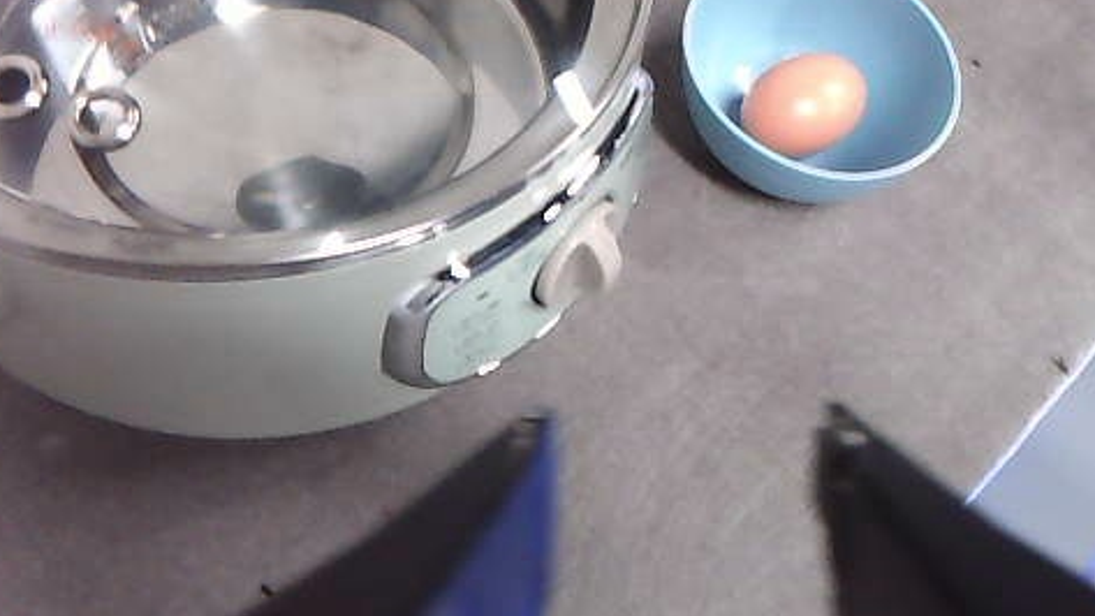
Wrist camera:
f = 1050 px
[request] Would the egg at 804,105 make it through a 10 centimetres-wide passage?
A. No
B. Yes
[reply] B
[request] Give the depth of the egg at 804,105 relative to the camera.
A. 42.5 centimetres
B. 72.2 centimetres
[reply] A
